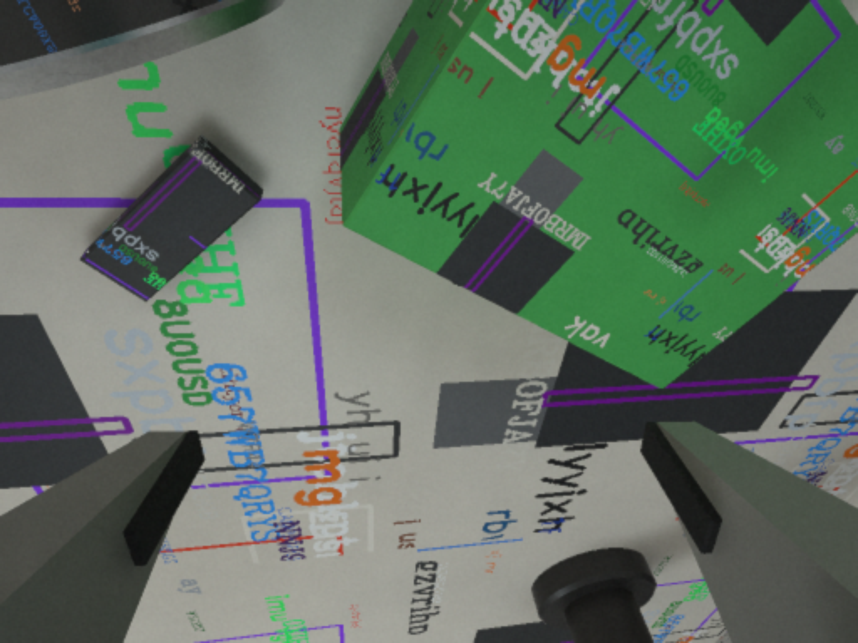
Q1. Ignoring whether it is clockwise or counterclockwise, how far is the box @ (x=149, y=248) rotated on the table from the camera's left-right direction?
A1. ~38 degrees

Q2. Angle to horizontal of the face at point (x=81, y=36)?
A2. ~13 degrees

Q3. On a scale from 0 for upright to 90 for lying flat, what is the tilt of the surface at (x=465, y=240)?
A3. ~90 degrees

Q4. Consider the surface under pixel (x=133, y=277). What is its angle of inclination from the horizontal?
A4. ~0 degrees

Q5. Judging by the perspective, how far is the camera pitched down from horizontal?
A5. ~50 degrees

